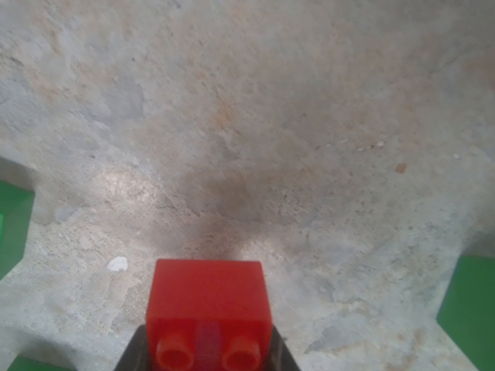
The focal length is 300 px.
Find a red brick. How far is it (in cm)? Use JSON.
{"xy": [208, 313], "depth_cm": 7.8}
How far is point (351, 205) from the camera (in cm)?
11.6
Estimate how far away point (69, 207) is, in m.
0.123
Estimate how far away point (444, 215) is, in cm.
11.5
